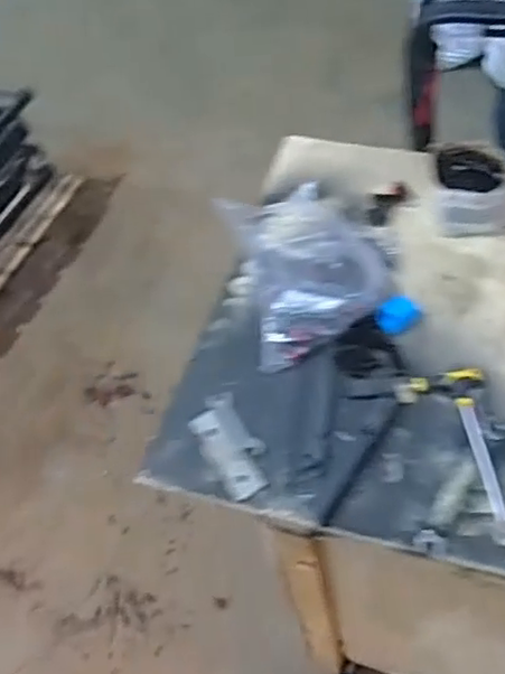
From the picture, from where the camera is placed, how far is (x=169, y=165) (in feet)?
8.016

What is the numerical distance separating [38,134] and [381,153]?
193.9cm

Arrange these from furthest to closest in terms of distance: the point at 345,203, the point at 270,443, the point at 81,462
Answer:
the point at 81,462
the point at 345,203
the point at 270,443

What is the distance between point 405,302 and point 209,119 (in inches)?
71.99

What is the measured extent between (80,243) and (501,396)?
1682 mm

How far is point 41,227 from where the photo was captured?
215.6cm

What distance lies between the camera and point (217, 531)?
1.615 metres

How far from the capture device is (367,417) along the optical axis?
85.6 centimetres

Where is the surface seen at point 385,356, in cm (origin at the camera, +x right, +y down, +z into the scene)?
(16.6, 2.4, 89.9)

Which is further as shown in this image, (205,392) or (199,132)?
(199,132)

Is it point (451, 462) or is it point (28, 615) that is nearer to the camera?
point (451, 462)

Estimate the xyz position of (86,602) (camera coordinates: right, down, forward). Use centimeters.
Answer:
(-33.5, 53.8, 156.0)

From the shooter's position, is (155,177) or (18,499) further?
(155,177)

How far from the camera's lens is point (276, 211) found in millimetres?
992

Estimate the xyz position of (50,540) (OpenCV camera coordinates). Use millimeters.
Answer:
(-436, 438, 1657)

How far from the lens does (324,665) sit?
1.386 metres

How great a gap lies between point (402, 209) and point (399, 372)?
0.973 ft

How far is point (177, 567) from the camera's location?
5.192 feet

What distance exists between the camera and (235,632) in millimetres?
1465

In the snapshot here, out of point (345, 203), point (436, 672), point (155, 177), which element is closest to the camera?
point (345, 203)

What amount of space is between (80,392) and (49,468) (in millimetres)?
210

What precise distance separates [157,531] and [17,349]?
2.201ft

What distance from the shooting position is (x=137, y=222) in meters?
2.306
